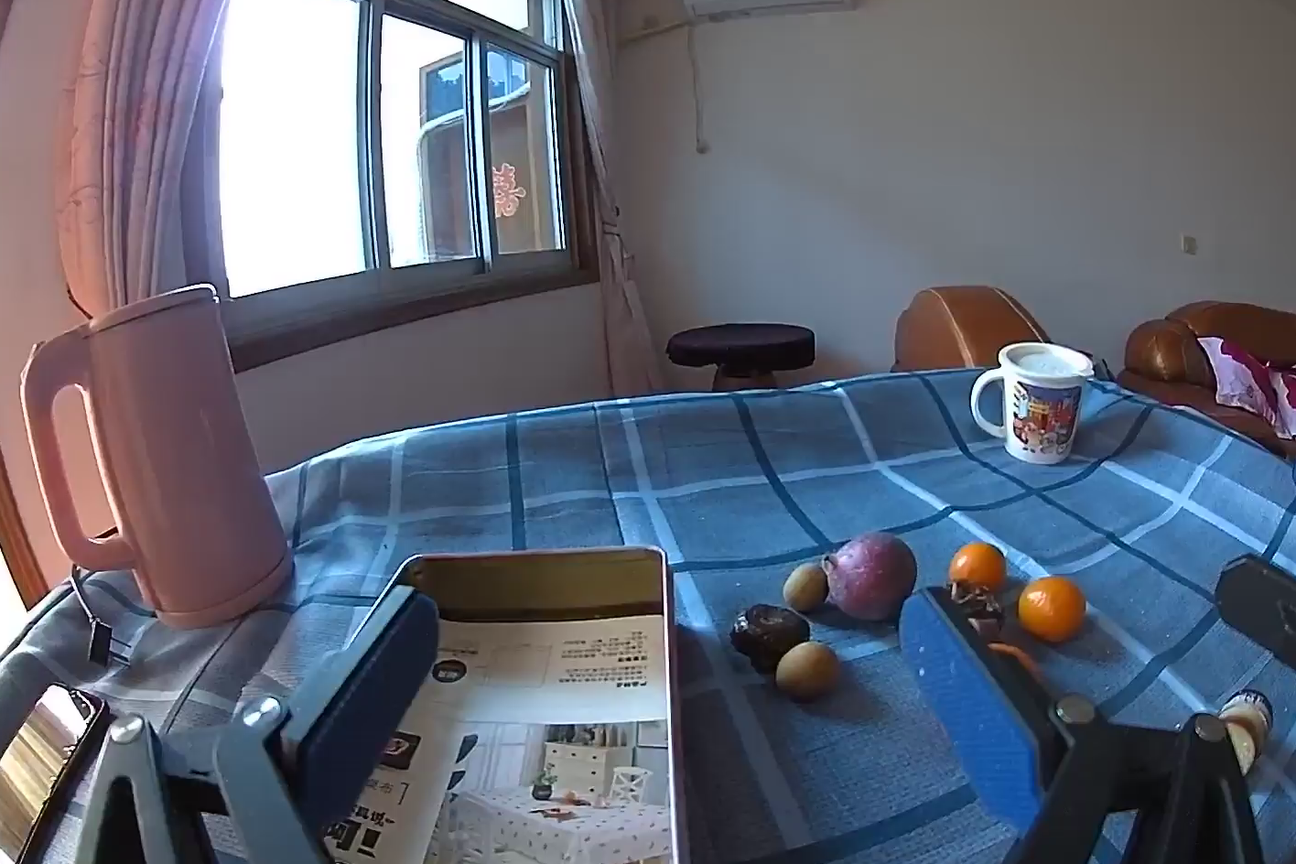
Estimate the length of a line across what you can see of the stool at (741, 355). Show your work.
True span ≈ 56.8 cm
Endpoints: (671, 361), (815, 350)
Apparent span = sqrt((815 - 671)^2 + (361 - 350)^2) = 144 px
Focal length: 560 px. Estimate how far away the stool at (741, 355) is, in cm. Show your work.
Distance from the camera = focal length * true span / apparent span = 560 * 56.8 / 144 = 220.9 cm
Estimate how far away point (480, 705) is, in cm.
23.7
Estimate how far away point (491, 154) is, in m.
1.831
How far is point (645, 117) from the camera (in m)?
2.431
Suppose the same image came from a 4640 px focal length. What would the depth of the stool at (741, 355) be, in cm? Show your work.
Distance from the camera = focal length * true span / apparent span = 4640 * 56.8 / 144 = 1830.2 cm
